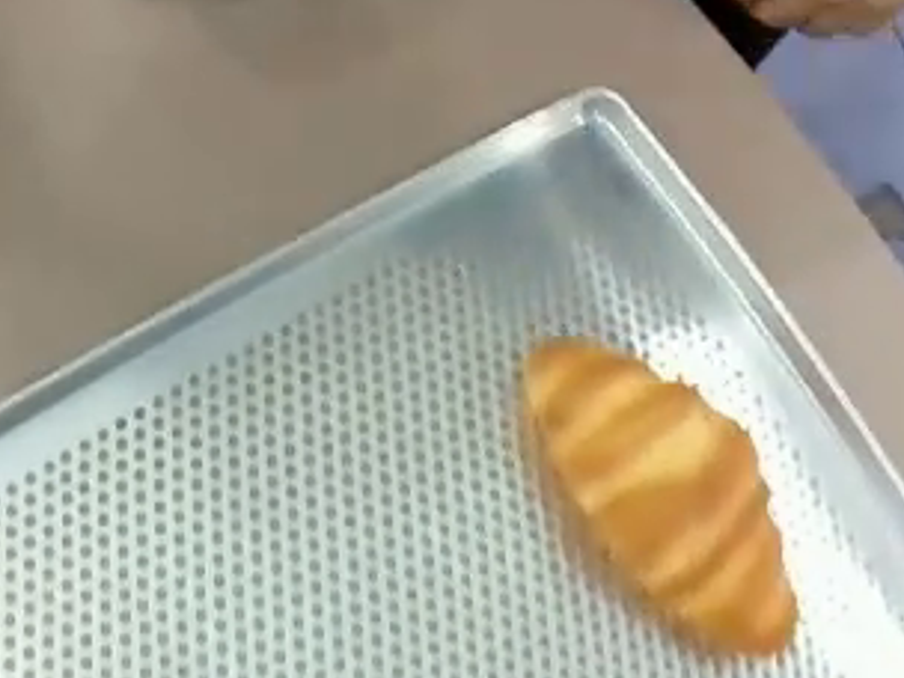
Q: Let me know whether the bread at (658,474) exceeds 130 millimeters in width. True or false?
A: False
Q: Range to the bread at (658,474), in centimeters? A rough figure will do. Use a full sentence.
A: Looking through the camera, the bread at (658,474) is about 37 centimeters away.
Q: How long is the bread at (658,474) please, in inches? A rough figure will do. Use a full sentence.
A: Along its longest axis, the bread at (658,474) measures 5 inches.
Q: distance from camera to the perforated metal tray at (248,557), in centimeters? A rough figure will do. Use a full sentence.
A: In camera coordinates, the perforated metal tray at (248,557) has a depth of 39 centimeters.
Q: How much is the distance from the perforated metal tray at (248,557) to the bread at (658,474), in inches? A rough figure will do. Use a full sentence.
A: The distance of the perforated metal tray at (248,557) from the bread at (658,474) is about 6 inches.
